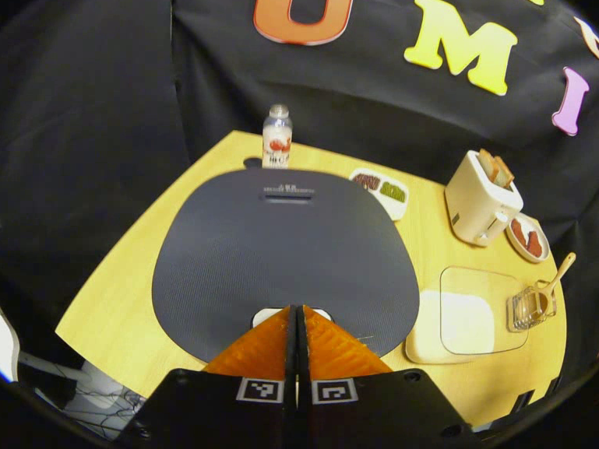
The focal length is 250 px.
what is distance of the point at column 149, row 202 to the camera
80.0 cm or so.
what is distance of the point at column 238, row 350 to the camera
9.5 cm or so.
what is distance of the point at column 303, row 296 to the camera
17.6 cm or so.
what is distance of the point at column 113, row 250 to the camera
37.5 cm or so.
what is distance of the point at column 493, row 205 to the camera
39.3 cm or so.
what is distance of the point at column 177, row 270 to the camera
17.6 cm or so.
